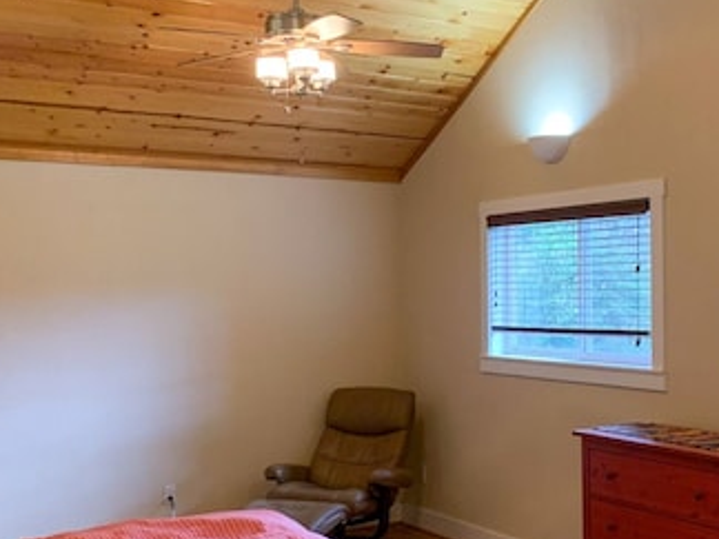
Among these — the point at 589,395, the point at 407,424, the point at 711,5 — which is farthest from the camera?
the point at 407,424

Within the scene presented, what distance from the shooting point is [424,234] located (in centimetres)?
627

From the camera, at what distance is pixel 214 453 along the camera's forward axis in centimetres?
591

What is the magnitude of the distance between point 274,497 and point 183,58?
2.31m

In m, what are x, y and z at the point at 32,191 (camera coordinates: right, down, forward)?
(-1.67, -0.40, 5.44)

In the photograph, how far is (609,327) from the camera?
15.6 feet

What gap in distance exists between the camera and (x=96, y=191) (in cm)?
561

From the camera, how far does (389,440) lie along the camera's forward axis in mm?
5763

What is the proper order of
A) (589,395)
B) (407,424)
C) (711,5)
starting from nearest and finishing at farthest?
(711,5) < (589,395) < (407,424)

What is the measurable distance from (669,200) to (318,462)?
2689 mm

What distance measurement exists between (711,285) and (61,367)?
339cm

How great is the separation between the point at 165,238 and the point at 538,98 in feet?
7.29

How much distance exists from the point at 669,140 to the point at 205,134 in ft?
8.51

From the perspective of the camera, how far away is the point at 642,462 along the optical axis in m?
3.78

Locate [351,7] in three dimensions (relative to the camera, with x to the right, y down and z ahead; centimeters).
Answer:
(-3, -126, 488)

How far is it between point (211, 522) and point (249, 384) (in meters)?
2.27

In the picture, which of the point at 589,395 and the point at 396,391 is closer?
the point at 589,395

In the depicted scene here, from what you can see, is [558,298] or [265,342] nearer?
[558,298]

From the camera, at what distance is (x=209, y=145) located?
18.9ft

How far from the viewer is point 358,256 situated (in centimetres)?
638

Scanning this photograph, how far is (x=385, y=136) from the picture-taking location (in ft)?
19.9

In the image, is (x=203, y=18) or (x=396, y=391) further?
(x=396, y=391)

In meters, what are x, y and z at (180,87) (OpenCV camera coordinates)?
(-0.89, -0.92, 5.24)
